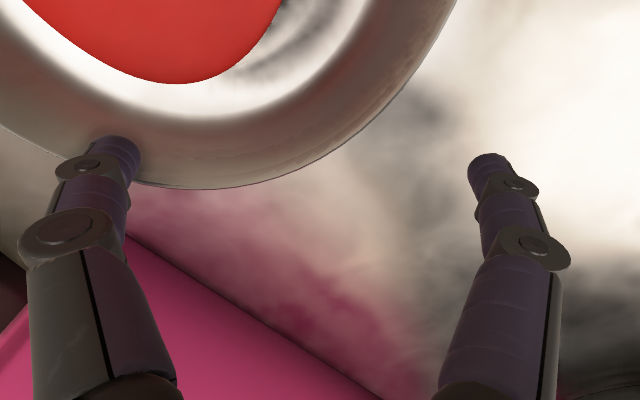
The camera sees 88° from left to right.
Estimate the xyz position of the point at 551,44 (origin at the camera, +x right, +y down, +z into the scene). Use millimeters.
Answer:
(102, -68, 146)

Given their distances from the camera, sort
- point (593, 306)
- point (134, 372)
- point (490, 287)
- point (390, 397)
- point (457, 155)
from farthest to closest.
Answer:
point (390, 397), point (593, 306), point (457, 155), point (490, 287), point (134, 372)

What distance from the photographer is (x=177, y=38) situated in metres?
0.102

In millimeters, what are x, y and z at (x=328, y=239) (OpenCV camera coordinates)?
(5, 25, 215)

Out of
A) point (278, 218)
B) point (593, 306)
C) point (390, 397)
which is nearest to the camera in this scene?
point (278, 218)

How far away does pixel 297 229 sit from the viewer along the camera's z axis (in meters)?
0.211

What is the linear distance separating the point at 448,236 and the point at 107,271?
7.44 inches

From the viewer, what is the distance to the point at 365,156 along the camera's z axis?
18.0cm

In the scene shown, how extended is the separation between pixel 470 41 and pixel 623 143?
10.3 cm

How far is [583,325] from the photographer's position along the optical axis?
261 millimetres

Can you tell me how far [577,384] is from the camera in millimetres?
313

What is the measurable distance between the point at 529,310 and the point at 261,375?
210mm

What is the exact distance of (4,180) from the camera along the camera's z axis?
19.4 cm

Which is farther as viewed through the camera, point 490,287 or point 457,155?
point 457,155

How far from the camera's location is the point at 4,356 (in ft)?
0.460

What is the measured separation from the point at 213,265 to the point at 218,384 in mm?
74

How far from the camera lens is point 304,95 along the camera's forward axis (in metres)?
0.146

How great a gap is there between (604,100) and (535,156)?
37 mm

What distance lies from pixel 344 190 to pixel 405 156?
0.128ft

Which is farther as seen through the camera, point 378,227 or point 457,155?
point 378,227

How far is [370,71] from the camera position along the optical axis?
12.7cm

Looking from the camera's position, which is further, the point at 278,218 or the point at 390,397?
the point at 390,397

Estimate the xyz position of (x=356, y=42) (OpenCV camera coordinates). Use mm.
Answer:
(15, -63, 133)
